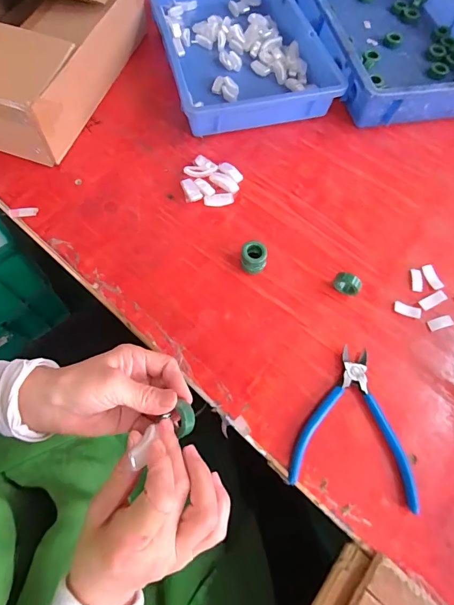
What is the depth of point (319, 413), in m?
0.385
